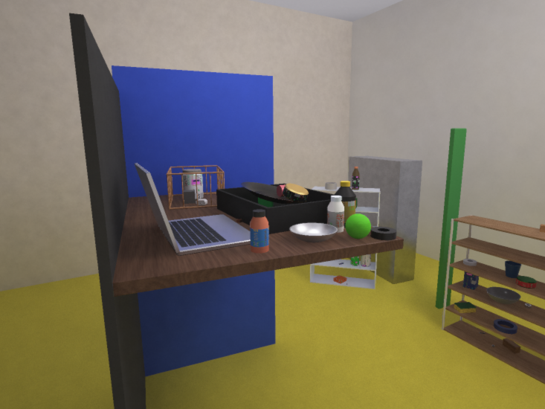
(1) How far back from the lens is the can at (295, 192)?
Solution: Roughly 109.7 centimeters.
(2) From the camera, how far is the bottle at (259, 232)?
Solution: It's about 78.3 centimeters away.
(3) How far back from the lens is the cube at (189, 196)?
Solution: Approximately 138.6 centimeters.
(4) How far apart are the bottle at (259, 232) and the cube at (189, 196) in real space, point to point?
Solution: Somewhere around 68.5 centimeters.
(5) Give the depth of the plate at (265, 191) relative to the camera.
Solution: Maybe 127.2 centimeters.
